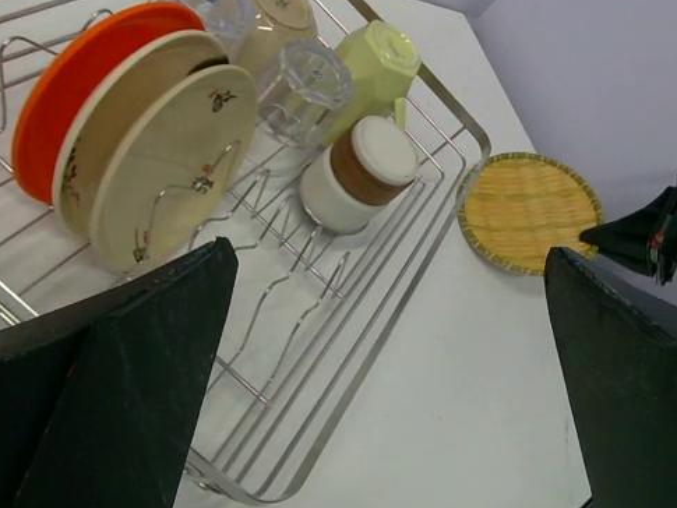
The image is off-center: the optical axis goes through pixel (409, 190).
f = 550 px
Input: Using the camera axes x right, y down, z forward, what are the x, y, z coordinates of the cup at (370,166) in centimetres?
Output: (-3.0, -1.8, 42.5)
